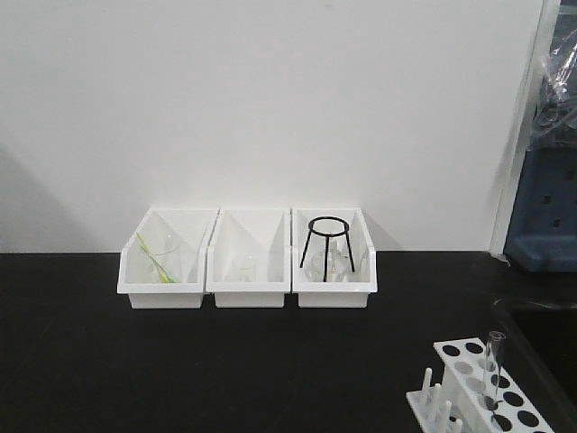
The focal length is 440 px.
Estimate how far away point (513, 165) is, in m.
0.940
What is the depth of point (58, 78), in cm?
87.5
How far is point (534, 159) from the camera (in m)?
0.910
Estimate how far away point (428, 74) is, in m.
0.882
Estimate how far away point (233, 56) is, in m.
0.861
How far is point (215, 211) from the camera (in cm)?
97.6
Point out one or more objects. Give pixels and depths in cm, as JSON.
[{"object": "clear glass flask", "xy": [337, 262], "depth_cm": 91.3}, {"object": "clear plastic bag of pegs", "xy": [554, 129], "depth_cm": 82.3}, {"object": "small clear glass beaker", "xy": [244, 263], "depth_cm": 97.2}, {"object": "clear beaker with yellow stick", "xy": [165, 258], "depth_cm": 99.4}, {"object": "grey pegboard drying rack", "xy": [542, 234], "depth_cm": 98.2}]
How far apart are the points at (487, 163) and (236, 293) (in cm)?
60.1
